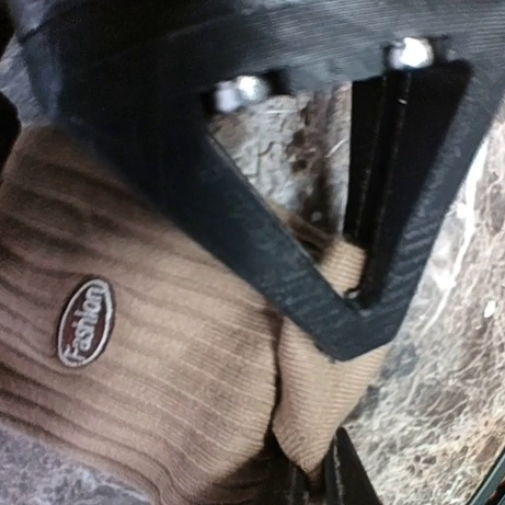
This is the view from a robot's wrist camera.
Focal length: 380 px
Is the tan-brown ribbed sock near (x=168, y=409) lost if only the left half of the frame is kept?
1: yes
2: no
2: no
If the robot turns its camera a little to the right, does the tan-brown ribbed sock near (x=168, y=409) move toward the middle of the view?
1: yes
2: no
2: no
